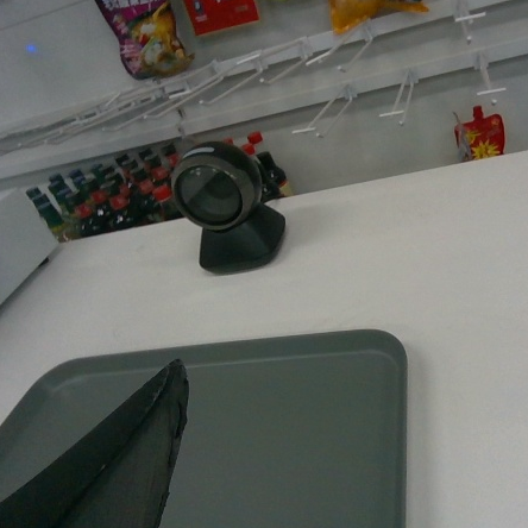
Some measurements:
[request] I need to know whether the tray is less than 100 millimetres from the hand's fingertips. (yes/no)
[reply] No
